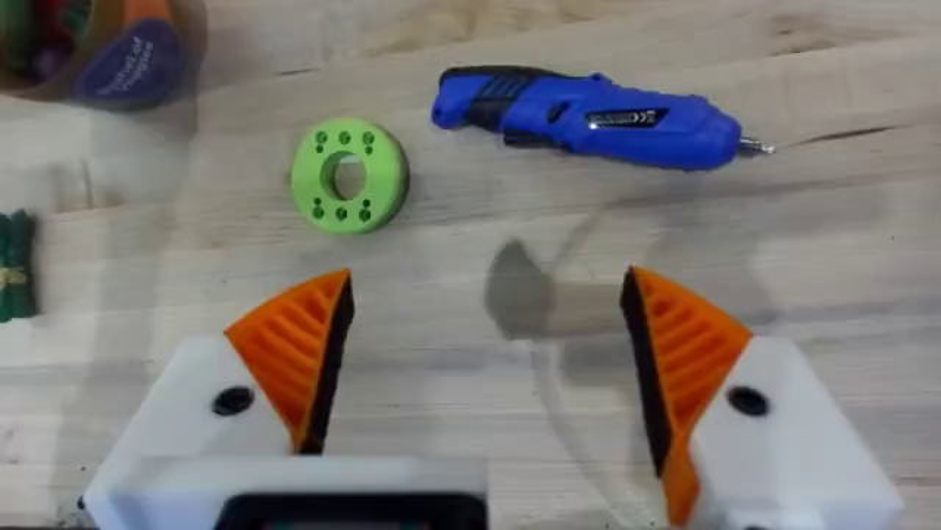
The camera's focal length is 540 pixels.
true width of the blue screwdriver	0.049 metres
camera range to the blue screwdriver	0.343 metres
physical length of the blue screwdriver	0.216 metres
